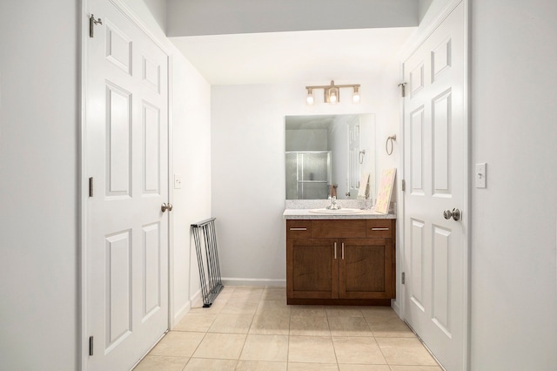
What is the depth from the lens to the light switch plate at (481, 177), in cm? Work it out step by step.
Edge pixels: (480, 163), (480, 189)
True size across the view ≈ 12.3 cm
Size in pixels = 189 − 163 = 26 px
Focal length ≈ 300 px
Distance = focal length × true size / size in pixels = 300 × 12.3 / 26 = 141.9 cm
